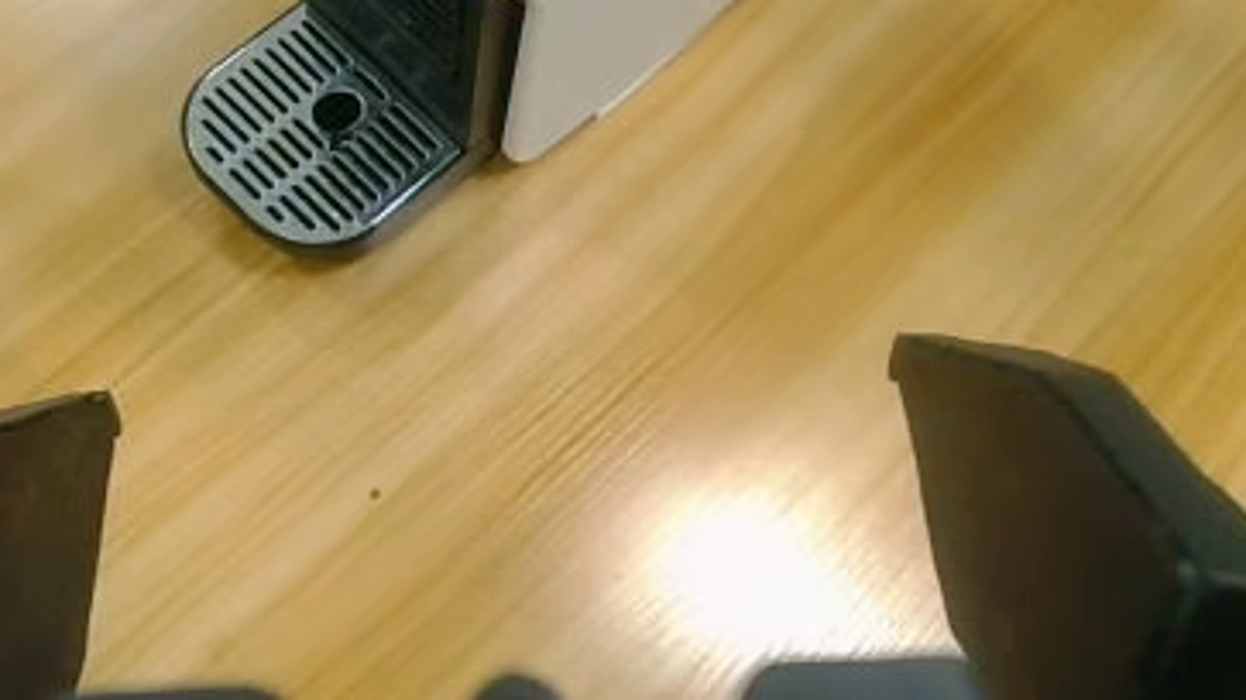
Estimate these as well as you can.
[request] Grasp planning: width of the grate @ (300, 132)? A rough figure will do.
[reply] about 8 cm
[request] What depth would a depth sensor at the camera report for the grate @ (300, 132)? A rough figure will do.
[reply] about 36 cm
